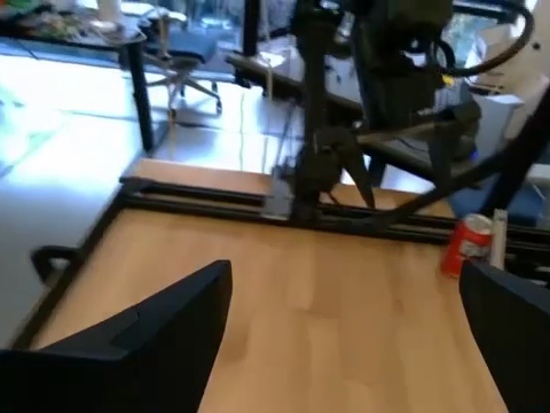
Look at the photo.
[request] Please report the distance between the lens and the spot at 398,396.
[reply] It's 50.4 centimeters away.
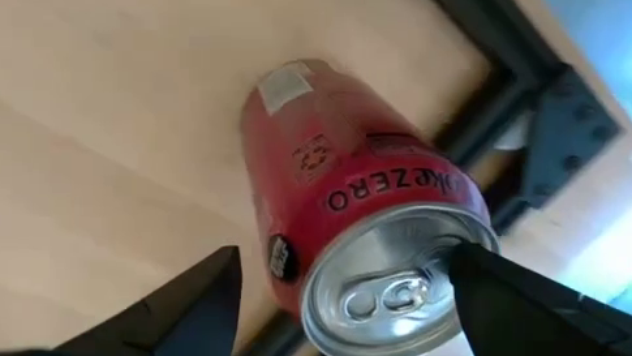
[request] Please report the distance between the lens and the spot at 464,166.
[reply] It's 22.8 centimeters away.
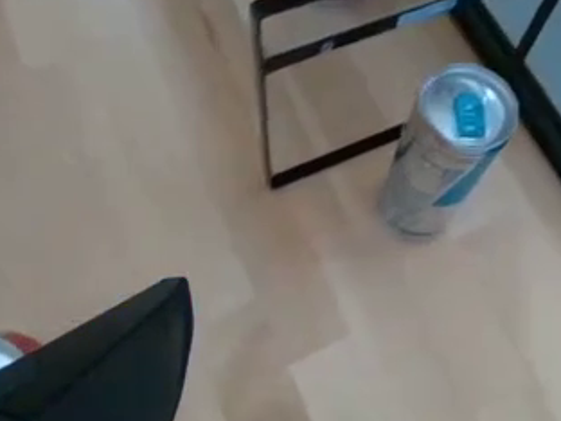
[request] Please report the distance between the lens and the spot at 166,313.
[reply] It's 9.4 centimeters away.
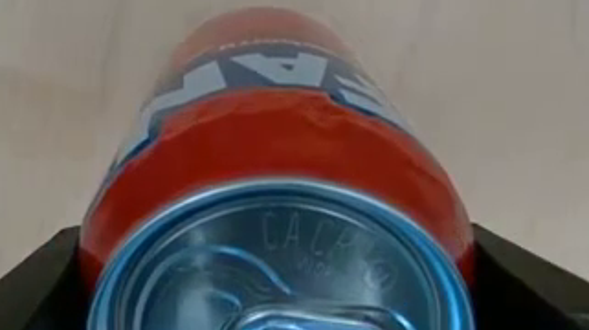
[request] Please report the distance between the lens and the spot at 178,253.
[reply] It's 8.1 centimeters away.
